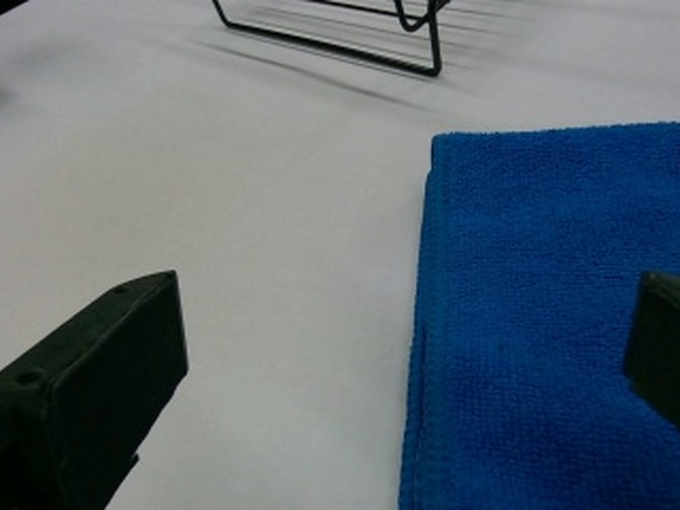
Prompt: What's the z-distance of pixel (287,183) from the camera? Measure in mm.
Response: 223 mm.

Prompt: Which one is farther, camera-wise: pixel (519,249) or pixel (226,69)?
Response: Pixel (226,69).

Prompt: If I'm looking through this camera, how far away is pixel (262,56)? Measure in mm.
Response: 312 mm.

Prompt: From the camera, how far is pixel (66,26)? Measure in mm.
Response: 452 mm.

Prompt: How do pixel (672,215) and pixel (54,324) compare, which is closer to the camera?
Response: Pixel (672,215).

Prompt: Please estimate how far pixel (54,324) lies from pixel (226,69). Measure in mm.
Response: 196 mm.

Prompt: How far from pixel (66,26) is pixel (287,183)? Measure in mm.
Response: 378 mm.

